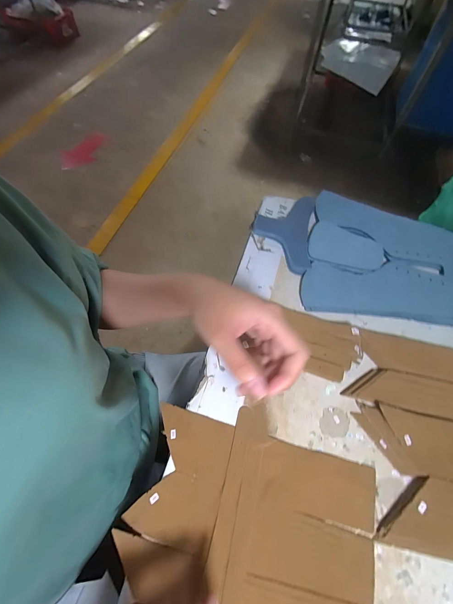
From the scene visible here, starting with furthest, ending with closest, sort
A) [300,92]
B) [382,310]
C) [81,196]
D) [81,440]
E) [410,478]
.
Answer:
[300,92]
[81,196]
[382,310]
[410,478]
[81,440]

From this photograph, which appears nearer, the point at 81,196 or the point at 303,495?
the point at 303,495

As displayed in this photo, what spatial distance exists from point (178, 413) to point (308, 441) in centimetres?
14.4

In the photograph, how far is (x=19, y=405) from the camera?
0.150 meters

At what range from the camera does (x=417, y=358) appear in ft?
1.027

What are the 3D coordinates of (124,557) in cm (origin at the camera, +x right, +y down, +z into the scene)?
(-9.0, 22.7, 23.4)

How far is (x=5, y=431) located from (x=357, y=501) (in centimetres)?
30.3

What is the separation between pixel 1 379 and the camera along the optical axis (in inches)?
5.73

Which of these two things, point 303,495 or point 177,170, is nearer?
point 303,495

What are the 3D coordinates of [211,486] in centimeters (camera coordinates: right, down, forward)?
(-1.4, 18.3, 25.9)

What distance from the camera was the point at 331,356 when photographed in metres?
0.309

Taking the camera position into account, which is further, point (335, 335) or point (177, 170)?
point (177, 170)

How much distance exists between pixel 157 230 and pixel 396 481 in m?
1.607

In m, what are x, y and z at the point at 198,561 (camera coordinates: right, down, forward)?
(-0.024, 0.230, 0.233)

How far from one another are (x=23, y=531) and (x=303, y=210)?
1.559ft

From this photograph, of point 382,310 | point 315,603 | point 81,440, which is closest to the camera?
point 81,440

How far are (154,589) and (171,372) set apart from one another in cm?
29.8

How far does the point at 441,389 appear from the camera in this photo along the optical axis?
11.65 inches

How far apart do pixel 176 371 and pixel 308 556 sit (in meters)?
0.328

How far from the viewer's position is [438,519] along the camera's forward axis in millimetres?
241

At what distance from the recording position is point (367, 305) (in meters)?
0.349

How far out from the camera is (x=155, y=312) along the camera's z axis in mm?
300

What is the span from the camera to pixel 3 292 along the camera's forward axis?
160 mm
